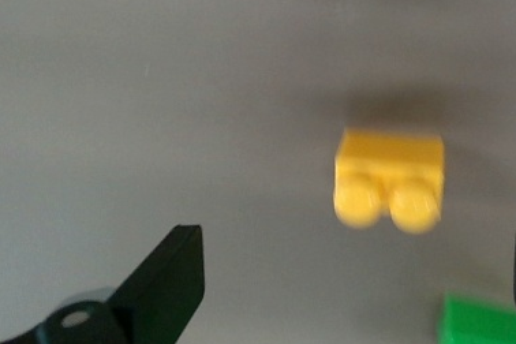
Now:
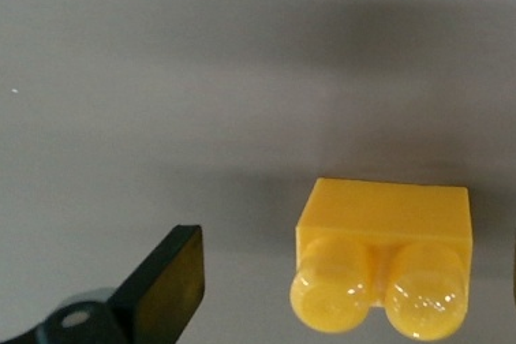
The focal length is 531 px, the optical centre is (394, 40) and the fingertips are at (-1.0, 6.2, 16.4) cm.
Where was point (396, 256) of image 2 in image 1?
[398, 184]
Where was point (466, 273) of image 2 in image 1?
[440, 195]
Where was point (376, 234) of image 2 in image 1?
[385, 170]
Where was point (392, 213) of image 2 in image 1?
[395, 158]
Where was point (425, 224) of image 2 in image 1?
[416, 165]
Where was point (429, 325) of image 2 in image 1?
[418, 224]
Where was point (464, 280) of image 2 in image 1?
[439, 199]
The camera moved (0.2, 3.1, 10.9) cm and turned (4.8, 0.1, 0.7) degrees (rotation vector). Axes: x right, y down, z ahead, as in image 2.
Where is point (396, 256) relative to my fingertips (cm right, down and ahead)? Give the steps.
Match in image 1: (398, 184)
Lens distortion: small
Corrected for the turn = (398, 184) rotated by (-4.8, -0.1, -0.7) degrees = (399, 233)
Parallax in y = 233 − 256 = -23 px
Pixels from centre = 233 − 40 = 193 px
Depth = (focal length × move down − pixels from centre × move ahead) / parallax = (531 × 3.1 − 193 × 10.9) / (-23) = (1646.1 − 2103.7) / (-23) = -457.6 / (-23) = 19.9 cm
Right of the camera = (x − centre x) × depth / focal length = (396 − 394) × 19.9 / 531 = 0.1 cm
Down from the camera = (y − centre y) × depth / focal length = (256 − 40) × 19.9 / 531 = 8.1 cm
Offset = (right, down, depth) − fingertips = (0.1, 8.1, 19.9) − (-1.0, 6.2, 16.4) = (1.1, 1.9, 3.5) cm
Between the fingers? no
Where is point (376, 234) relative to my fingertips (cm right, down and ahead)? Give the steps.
Match in image 1: (385, 170)
Lens distortion: small
Corrected for the turn = (385, 170) rotated by (-4.8, -0.1, -0.7) degrees = (386, 218)
Parallax in y = 218 − 234 = -16 px
Pixels from centre = 218 − 40 = 178 px
Depth = (focal length × move down − pixels from centre × move ahead) / parallax = (531 × 3.1 − 178 × 10.9) / (-16) = (1646.1 − 1940.2) / (-16) = -294.1 / (-16) = 18.4 cm
Right of the camera = (x − centre x) × depth / focal length = (376 − 394) × 18.4 / 531 = -0.6 cm
Down from the camera = (y − centre y) × depth / focal length = (234 − 40) × 18.4 / 531 = 6.7 cm
Offset = (right, down, depth) − fingertips = (-0.6, 6.7, 18.4) − (-1.0, 6.2, 16.4) = (0.4, 0.5, 2.0) cm
Between the fingers? no
